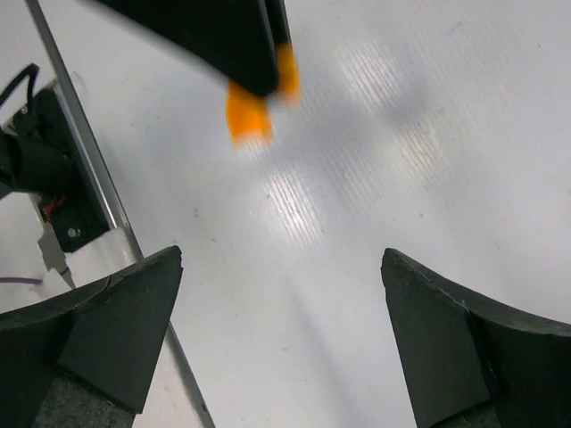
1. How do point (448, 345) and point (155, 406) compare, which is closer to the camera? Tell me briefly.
Point (448, 345), I think.
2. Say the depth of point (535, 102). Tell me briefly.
Somewhere near 0.273m.
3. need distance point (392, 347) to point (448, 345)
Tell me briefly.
0.242m or so.
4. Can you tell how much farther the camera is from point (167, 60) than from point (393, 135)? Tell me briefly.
0.078m farther.
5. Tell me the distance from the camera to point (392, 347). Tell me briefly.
0.305m or so.
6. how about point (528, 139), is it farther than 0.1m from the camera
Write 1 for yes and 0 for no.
1
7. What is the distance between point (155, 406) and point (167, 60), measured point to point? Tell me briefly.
About 0.381m apart.
